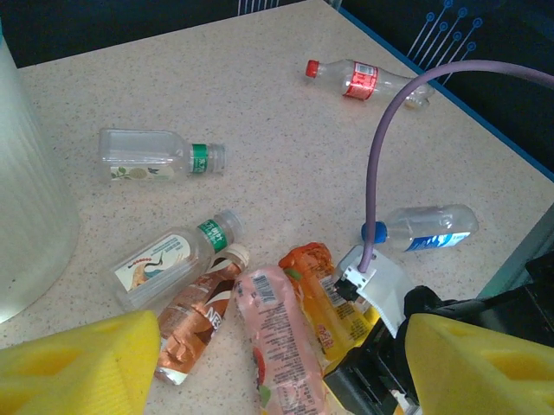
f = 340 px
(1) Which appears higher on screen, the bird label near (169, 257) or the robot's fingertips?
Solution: The bird label near (169, 257).
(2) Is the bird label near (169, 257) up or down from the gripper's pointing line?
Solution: Down.
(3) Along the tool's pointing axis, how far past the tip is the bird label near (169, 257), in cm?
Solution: 22.4 cm.
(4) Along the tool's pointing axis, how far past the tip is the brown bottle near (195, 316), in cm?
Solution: 17.7 cm.
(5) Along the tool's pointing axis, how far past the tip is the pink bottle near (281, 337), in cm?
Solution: 16.7 cm.
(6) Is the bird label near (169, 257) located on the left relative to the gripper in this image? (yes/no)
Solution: Yes.
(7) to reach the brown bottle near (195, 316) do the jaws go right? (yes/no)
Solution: No.
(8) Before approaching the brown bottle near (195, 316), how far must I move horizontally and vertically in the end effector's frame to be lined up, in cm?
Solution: 8.5 cm left and 17.4 cm down.
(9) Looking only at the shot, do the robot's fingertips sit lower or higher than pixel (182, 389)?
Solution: Higher.
